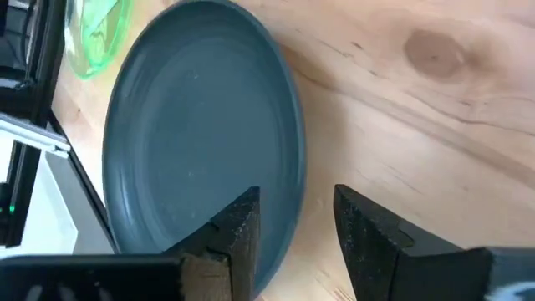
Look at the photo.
Give the horizontal offset in the image from the fingertips to the translucent green plate at (97, 17). Use centimeters. Roughly is fine. Say it as you would aloud.
=> left twenty-two centimetres
In the tool frame, what's the up/down move from the current aim to the translucent green plate at (97, 17), in centimeters? Roughly is fine. Say it as you would aloud.
=> up nine centimetres
how far from the dark grey plate at (205, 135) are the gripper tips right now
Use centimeters. Roughly is fine. Say it as you would aloud.
=> ten centimetres
What's the distance to the translucent green plate at (97, 17) from the camera position, in centimeters? Roughly is fine. Say it as you would aloud.
=> thirty-two centimetres
